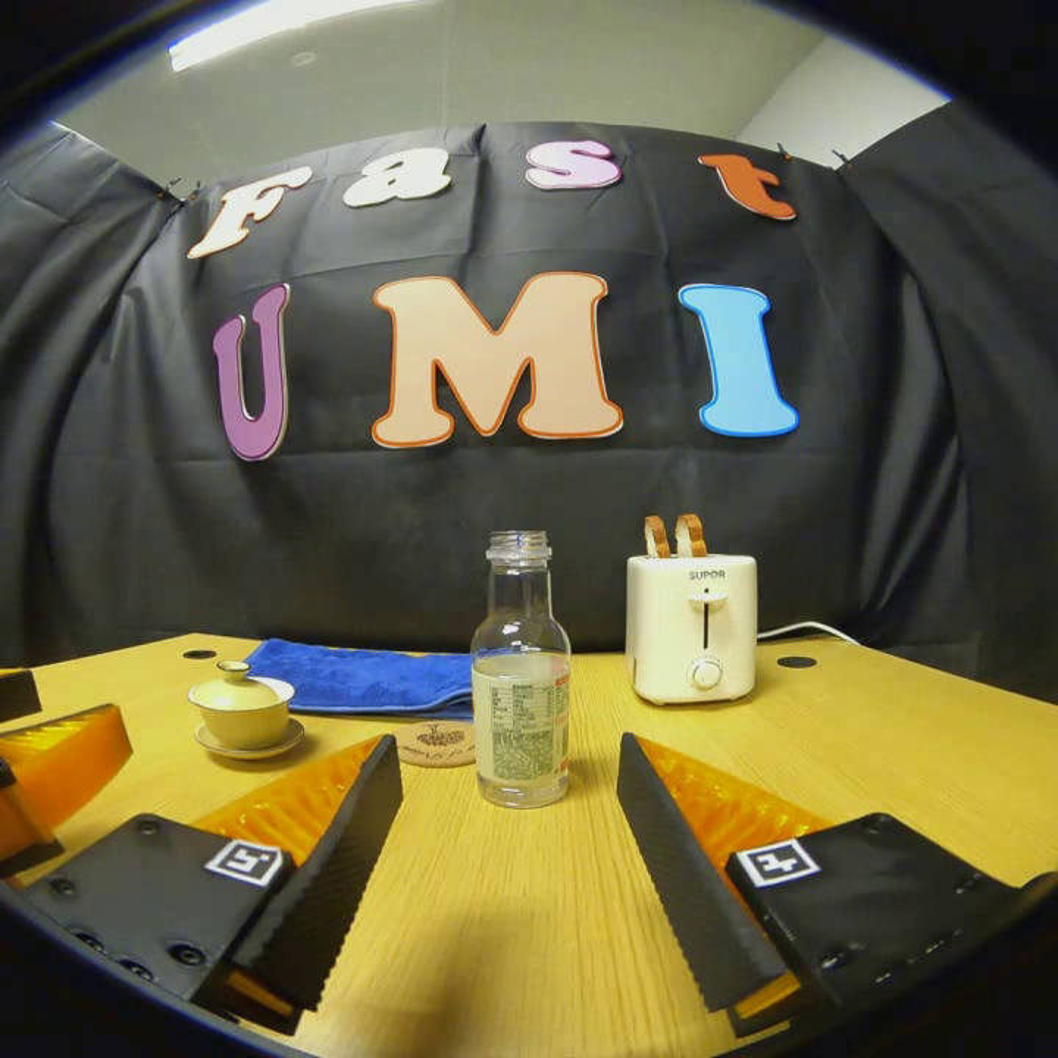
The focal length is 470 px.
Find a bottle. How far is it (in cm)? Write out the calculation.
Position in the image: (520, 644)
Edges: (472, 669), (569, 669)
Size in the image = 569 - 472 = 97 px
True size ≈ 5.9 cm
Depth = focal length * true size / size in the image = 470 * 5.9 / 97 = 28.6 cm
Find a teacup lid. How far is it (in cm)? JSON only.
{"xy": [240, 692], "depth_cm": 29.8}
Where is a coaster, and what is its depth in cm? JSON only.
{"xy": [435, 744], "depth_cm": 37.3}
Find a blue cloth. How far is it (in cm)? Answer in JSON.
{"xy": [350, 681], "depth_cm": 46.9}
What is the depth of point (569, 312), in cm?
63.8
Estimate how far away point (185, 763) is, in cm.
26.5
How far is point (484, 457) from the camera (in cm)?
66.3
